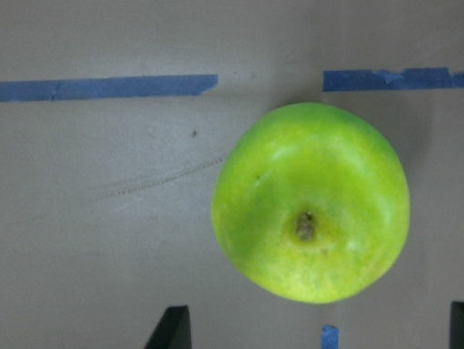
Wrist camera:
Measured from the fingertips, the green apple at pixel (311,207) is 40 millimeters away.
